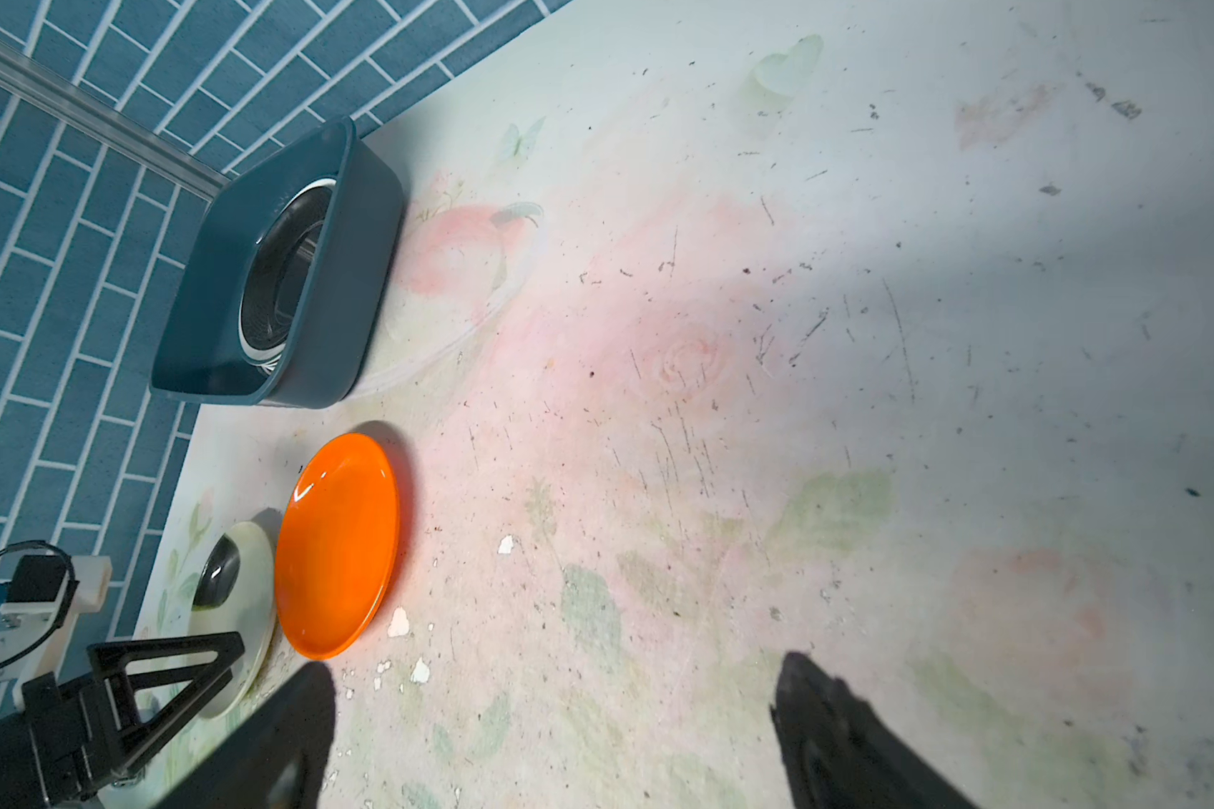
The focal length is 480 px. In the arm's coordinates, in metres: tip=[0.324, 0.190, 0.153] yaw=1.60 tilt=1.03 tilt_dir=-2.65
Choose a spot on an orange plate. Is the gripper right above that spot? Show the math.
Orange plate: at (341, 526)
Spot straight below the gripper: (745, 651)
Error right in the picture ~ -0.289 m
Error up in the picture ~ 0.077 m
Picture right, in the arm's axes = (cos(yaw), sin(yaw)) = (cos(1.60), sin(1.60)) = (-0.029, 1.000)
Picture up, in the arm's axes = (-sin(yaw), cos(yaw)) = (-1.000, -0.029)
Move = error right * picture right + error up * picture up = -0.289 * (-0.029, 1.000) + 0.077 * (-1.000, -0.029) = (-0.069, -0.291) m
Target = tip + move = (0.324, 0.190) + (-0.069, -0.291) = (0.255, -0.101) m
Length of the move = sqrt((-0.069)**2 + (-0.291)**2) = 0.299 m
Lined up (within 0.02 m)? 0.299 >= 0.02, so no
